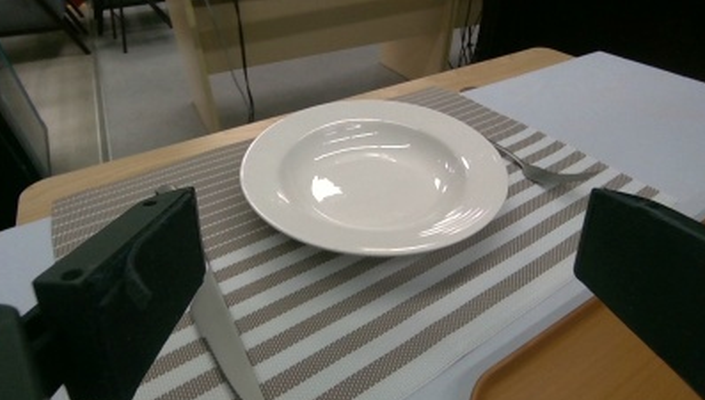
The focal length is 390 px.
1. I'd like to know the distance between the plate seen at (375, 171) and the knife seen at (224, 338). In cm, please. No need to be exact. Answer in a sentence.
The distance of the plate seen at (375, 171) from the knife seen at (224, 338) is about 19 cm.
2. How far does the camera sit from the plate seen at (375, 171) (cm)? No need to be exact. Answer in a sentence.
Seen from the camera, the plate seen at (375, 171) lies at a depth of 35 cm.
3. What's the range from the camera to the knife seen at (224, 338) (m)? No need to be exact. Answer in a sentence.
The knife seen at (224, 338) has a depth from the camera of 0.23 m.
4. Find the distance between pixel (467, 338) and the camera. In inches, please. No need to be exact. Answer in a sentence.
In camera coordinates, pixel (467, 338) has a depth of 9 in.
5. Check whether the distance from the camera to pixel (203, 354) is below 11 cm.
no
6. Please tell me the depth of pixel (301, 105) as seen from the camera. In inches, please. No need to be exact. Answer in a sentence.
Along the camera's viewing axis, pixel (301, 105) is 80 in out.
